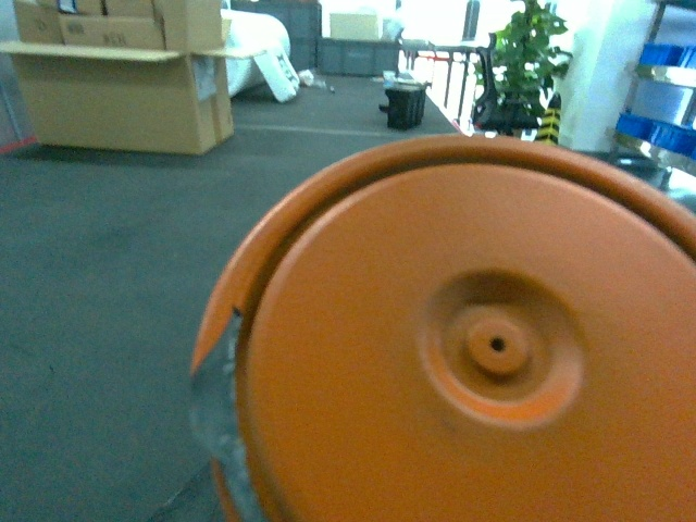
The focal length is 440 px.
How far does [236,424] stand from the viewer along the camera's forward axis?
0.104 metres

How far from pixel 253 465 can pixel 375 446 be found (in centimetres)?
2.8

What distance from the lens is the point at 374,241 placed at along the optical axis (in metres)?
0.115

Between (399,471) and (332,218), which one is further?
(332,218)

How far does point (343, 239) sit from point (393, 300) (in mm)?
21

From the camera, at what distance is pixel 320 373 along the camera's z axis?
0.105m

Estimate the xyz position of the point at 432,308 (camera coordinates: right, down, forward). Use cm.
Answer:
(1.9, 0.9, 10.9)

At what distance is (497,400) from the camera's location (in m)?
0.102

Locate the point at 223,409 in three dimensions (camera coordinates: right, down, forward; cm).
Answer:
(-3.2, 3.4, 10.6)

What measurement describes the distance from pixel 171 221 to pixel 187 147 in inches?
17.13

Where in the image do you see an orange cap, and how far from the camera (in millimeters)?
[468,348], 106 millimeters

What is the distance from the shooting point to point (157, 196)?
3.008 ft

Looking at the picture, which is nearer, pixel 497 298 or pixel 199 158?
pixel 497 298

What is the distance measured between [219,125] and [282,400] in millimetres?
1320

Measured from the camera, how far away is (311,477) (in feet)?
0.319

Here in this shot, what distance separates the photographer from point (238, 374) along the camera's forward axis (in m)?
0.108

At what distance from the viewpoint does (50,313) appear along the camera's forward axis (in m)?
0.556

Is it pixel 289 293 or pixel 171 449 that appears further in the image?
pixel 171 449
